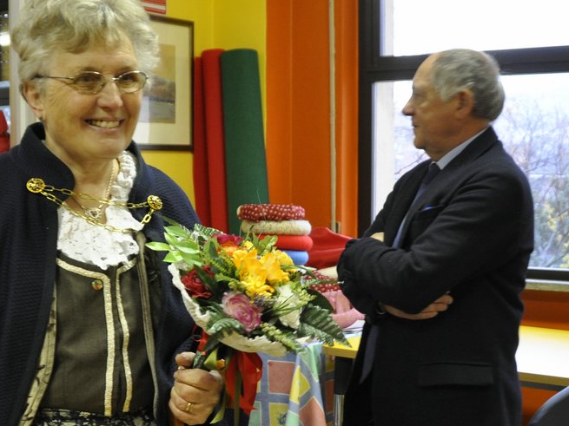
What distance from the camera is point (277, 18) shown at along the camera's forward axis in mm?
4769

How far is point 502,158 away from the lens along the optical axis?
2428 millimetres

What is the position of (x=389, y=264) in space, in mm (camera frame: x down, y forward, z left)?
(120, 2340, -243)

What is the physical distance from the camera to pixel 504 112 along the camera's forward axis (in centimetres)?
447

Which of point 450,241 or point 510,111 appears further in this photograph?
point 510,111

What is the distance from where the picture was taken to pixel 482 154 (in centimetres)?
248

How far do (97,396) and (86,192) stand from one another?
0.35 metres

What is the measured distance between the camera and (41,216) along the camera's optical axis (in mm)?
1589

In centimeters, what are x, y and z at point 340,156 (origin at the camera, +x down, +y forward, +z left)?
(-26, 469, -25)

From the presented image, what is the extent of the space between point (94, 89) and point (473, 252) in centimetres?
107

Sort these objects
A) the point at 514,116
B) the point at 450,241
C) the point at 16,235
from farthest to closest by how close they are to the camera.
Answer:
the point at 514,116 → the point at 450,241 → the point at 16,235

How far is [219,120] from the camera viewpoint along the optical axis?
4.74m

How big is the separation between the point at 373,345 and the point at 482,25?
240 cm

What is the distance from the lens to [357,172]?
4.81m

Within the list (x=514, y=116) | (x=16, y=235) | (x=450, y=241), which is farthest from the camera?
(x=514, y=116)

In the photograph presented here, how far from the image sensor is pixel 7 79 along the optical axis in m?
3.76

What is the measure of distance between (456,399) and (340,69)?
2.62 metres

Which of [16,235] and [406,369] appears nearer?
[16,235]

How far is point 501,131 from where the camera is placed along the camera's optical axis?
4511 millimetres

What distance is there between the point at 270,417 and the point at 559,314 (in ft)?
4.65

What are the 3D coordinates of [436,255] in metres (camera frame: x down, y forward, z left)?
(0.10, 2.28, -0.34)

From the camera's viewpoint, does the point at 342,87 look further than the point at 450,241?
Yes

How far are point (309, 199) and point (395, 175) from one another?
43 cm
